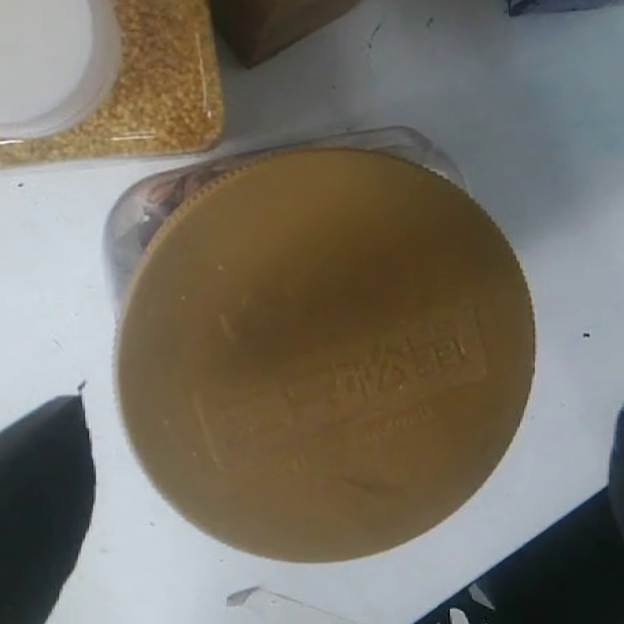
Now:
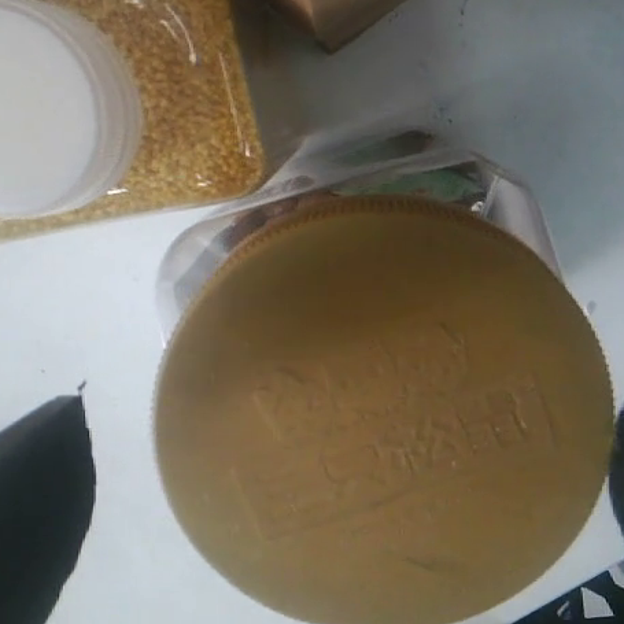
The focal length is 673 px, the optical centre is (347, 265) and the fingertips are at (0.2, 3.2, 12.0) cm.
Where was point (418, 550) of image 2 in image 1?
[365, 473]
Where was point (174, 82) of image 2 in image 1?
[147, 34]
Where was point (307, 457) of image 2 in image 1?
[270, 380]
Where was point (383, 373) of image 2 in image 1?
[343, 299]
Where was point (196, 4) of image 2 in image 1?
out of view
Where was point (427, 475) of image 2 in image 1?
[377, 397]
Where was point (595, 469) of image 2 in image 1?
[520, 392]
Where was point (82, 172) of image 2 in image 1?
[75, 85]
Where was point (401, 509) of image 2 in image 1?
[352, 432]
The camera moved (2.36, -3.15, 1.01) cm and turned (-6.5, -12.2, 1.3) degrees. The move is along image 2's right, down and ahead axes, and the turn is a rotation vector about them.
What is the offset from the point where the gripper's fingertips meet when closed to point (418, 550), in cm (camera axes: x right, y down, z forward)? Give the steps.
Same point in image 1: (365, 473)
Lens distortion: small
Corrected for the turn = (365, 473) rotated by (6.5, 12.2, -1.3) degrees = (513, 394)
Shift in y = 394 - 550 = -156 px
Pixels from centre = 394 - 265 = 129 px
Depth = (focal length × move down - pixels from centre × move ahead) / shift = (673 × (-3.15) - 129 × 1.01) / (-156) = (-2119.95 - 130.29) / (-156) = -2250.24 / (-156) = 14.4 cm
Right of the camera = (x - centre x) × depth / focal length = (418 - 347) × 14.4 / 673 = 1.5 cm
Down from the camera = (y - centre y) × depth / focal length = (550 - 265) × 14.4 / 673 = 6.1 cm
Offset = (right, down, depth) - fingertips = (1.5, 6.1, 14.4) - (0.2, 3.2, 12.0) = (1.3, 2.9, 2.4) cm
Would closing now pinch that exact spot? no
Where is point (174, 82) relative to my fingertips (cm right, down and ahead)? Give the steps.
Same point in image 1: (147, 34)
Lens distortion: small
Corrected for the turn = (147, 34) rotated by (6.5, 12.2, -1.3) degrees = (284, -41)
Shift in y = -41 - 82 = -123 px
Pixels from centre = -41 - 265 = -306 px
Depth = (focal length × move down - pixels from centre × move ahead) / shift = (673 × (-3.15) - (-306) × 1.01) / (-123) = (-2119.95 - (-309.06)) / (-123) = -1810.89 / (-123) = 14.7 cm
Right of the camera = (x - centre x) × depth / focal length = (174 - 347) × 14.7 / 673 = -3.8 cm
Down from the camera = (y - centre y) × depth / focal length = (82 - 265) × 14.7 / 673 = -4.0 cm
Offset = (right, down, depth) - fingertips = (-3.8, -4.0, 14.7) - (0.2, 3.2, 12.0) = (-4.0, -7.2, 2.7) cm
Would closing now pinch that exact spot? no
